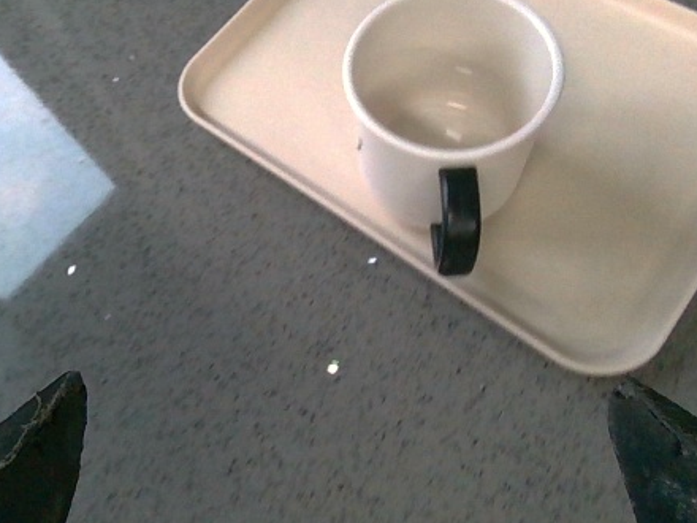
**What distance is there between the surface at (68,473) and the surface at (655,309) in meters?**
0.303

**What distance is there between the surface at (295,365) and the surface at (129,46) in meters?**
0.250

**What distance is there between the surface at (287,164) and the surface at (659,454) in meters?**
0.300

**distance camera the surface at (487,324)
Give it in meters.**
0.326

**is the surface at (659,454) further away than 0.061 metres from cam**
Yes.

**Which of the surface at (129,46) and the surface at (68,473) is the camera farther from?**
surface at (129,46)

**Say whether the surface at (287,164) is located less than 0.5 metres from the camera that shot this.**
Yes.

